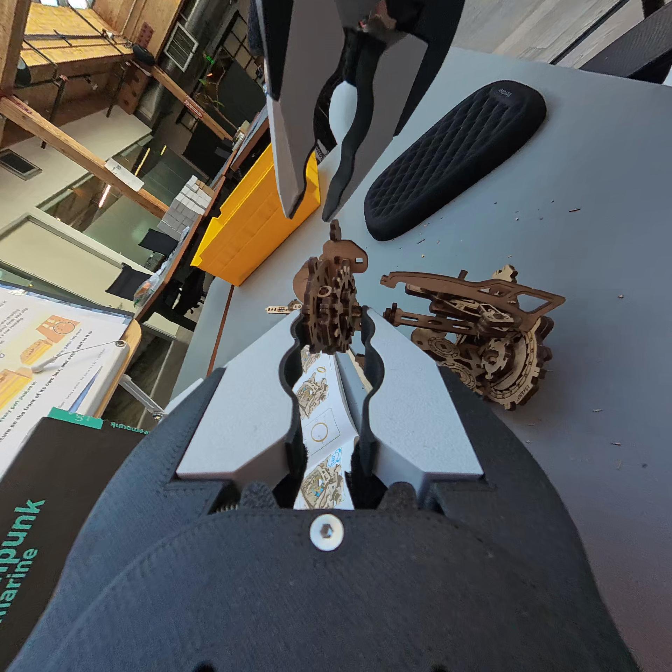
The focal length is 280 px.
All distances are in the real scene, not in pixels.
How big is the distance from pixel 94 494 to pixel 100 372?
0.204m

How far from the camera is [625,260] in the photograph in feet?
0.492

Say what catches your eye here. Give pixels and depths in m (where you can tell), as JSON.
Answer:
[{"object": "black box", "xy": [54, 491], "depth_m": 0.211}, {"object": "larger wooden model", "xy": [483, 338]}, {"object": "instruction booklet", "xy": [320, 418], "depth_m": 0.243}, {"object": "yellow bin", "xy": [254, 225], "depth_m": 0.524}, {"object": "grey table", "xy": [581, 254], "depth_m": 0.167}]

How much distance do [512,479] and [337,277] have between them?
0.327ft

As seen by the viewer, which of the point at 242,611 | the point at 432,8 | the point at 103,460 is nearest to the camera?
the point at 242,611

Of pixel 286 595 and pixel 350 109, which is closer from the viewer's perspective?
pixel 286 595

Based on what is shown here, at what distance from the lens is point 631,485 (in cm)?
11.3

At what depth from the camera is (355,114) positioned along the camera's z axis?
163mm

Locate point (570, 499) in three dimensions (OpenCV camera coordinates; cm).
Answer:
(10.2, 7.1, 12.3)

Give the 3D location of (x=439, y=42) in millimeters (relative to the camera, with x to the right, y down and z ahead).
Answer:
(51, -145, 139)

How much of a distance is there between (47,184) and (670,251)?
6.798m

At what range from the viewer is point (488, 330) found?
0.446ft

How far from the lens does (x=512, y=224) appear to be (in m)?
0.211

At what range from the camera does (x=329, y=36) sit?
122mm

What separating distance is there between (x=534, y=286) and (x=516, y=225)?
0.194 feet

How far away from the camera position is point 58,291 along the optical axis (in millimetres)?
3888

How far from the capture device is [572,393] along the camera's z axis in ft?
0.456
